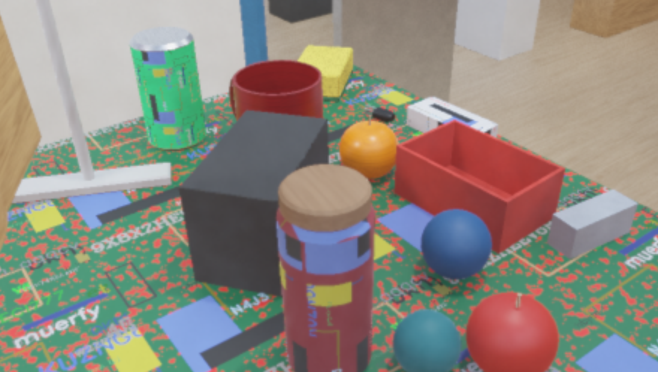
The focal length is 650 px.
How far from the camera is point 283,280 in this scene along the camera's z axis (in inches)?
16.00

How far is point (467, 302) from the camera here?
0.506m

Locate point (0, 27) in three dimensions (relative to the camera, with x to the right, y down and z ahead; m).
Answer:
(-0.196, -0.094, 0.388)

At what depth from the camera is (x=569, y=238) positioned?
54.3 cm

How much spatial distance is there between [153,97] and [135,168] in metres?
0.078

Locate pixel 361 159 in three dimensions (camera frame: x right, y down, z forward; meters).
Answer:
(0.031, -0.026, 0.632)

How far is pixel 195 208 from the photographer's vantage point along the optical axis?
19.30 inches

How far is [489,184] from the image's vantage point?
646 millimetres

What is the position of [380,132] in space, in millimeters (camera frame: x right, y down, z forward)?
(51, -53, 637)

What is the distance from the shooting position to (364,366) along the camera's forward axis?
0.440 metres

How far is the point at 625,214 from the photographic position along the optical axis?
22.08 inches

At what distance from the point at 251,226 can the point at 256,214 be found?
0.041ft

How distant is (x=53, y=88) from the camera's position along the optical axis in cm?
104.1

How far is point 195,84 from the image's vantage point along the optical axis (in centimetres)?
69.9
